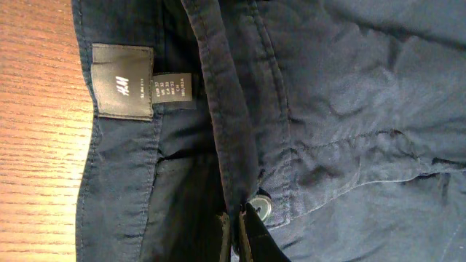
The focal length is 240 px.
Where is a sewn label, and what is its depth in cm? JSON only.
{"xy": [121, 65], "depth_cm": 12.5}
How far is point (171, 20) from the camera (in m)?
0.132
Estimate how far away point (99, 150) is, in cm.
13.6
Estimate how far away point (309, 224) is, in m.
0.181
